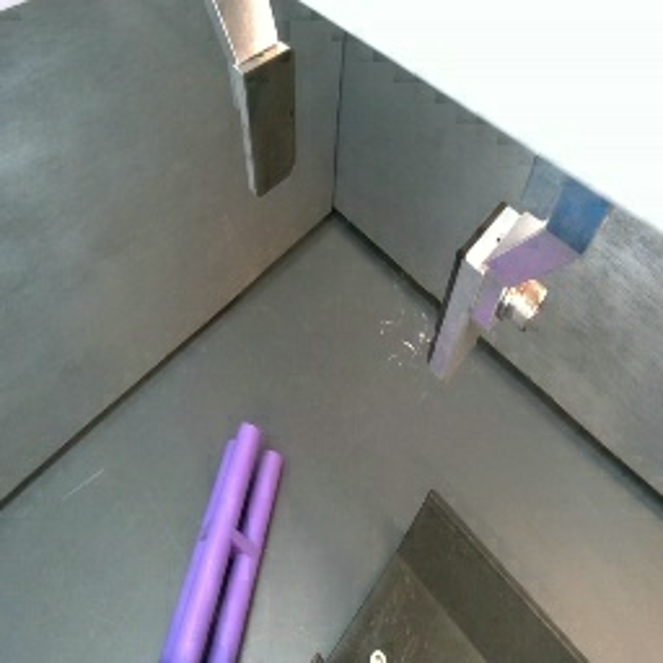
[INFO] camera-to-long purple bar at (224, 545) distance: 0.235 metres.
